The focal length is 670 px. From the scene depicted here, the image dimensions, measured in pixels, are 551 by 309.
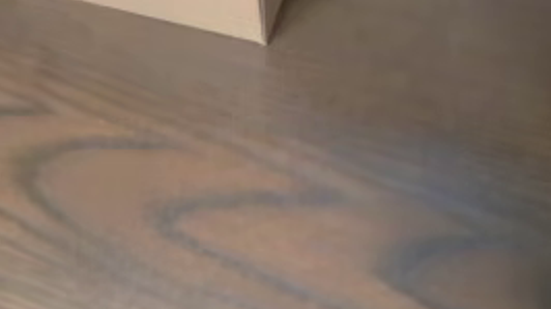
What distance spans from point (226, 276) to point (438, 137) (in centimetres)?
15.1

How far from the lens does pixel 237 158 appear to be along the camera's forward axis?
1.368 ft

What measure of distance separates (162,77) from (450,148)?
0.184 metres

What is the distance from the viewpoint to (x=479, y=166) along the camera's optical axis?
1.349 feet

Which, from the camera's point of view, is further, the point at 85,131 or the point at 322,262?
the point at 85,131

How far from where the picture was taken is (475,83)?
1.414 feet

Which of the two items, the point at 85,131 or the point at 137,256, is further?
the point at 85,131

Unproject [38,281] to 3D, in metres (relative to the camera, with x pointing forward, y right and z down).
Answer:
(0.392, -0.145, 0.077)

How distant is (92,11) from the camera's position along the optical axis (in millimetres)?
459

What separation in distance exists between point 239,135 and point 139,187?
2.74 inches

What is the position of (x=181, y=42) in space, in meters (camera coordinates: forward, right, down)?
(0.448, -0.063, -0.073)

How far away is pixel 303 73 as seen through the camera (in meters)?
0.437

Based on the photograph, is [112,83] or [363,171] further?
[112,83]

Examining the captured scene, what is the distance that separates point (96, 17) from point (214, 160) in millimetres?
135

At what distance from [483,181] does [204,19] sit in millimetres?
198

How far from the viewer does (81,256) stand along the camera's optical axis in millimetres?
397

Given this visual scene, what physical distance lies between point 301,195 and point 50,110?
17.3 cm

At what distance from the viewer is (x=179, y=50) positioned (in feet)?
1.462

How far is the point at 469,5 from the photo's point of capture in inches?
17.76

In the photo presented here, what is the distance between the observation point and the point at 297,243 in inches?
15.61

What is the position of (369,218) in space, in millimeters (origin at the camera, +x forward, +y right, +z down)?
(401, 54, 38)
